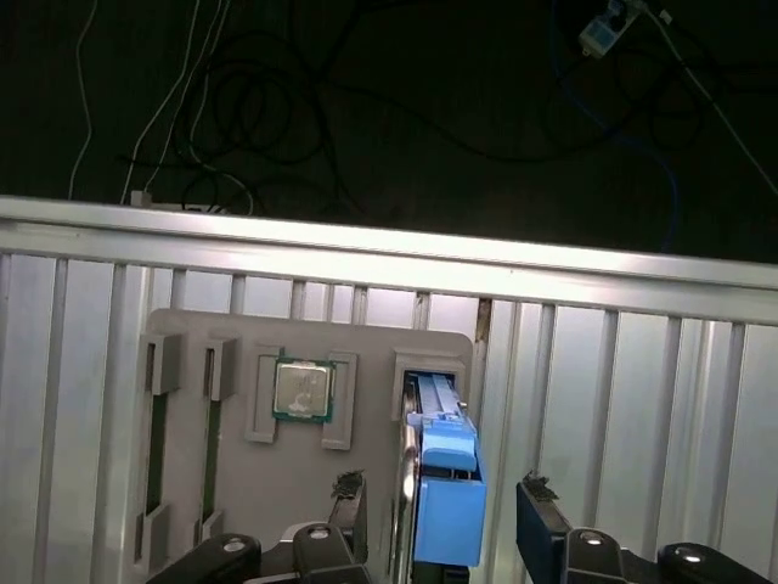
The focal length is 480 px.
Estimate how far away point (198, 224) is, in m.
0.31
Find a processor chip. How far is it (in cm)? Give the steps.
Location: (304, 382)
Endpoints: (300, 418), (305, 361)
Size in the image = sqrt((305 - 300)^2 + (418 - 361)^2) = 57 px
Real size: about 3.5 cm
Distance = focal length * real size / size in the image = 480 * 3.5 / 57 = 29.5 cm
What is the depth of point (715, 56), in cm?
110.2
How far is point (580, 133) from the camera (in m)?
1.12
